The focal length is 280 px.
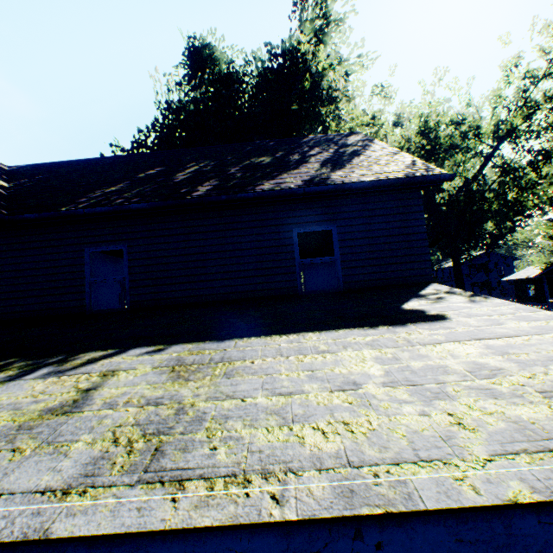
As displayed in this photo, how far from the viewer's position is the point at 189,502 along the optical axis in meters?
1.34

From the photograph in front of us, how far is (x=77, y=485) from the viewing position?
150 cm

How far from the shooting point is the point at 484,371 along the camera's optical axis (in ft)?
7.48

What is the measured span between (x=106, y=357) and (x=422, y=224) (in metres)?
6.72

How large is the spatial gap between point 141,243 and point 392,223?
19.7 ft

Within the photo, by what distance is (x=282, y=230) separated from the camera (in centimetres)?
656

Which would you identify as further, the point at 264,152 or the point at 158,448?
the point at 264,152

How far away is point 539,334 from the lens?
115 inches

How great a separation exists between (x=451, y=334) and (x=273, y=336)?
2.10 meters

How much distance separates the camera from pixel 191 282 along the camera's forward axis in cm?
651

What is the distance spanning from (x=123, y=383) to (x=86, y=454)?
1.01 metres

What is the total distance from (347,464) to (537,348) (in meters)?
2.39

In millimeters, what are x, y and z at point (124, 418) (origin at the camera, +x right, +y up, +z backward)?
(-1147, -1075, -2092)

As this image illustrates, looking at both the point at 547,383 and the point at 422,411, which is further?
the point at 547,383

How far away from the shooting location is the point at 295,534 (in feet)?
4.25

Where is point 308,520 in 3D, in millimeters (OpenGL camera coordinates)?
(141, -1091, -1235)

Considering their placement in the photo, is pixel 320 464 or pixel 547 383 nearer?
pixel 320 464

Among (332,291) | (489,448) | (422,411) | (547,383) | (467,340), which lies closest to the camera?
(489,448)

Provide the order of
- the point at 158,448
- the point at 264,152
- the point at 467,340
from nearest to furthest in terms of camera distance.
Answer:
1. the point at 158,448
2. the point at 467,340
3. the point at 264,152

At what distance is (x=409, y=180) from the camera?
614 cm

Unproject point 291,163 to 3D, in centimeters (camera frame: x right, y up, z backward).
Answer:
(45, 339, -830)

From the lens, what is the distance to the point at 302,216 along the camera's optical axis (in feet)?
21.6

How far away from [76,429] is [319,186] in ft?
18.8
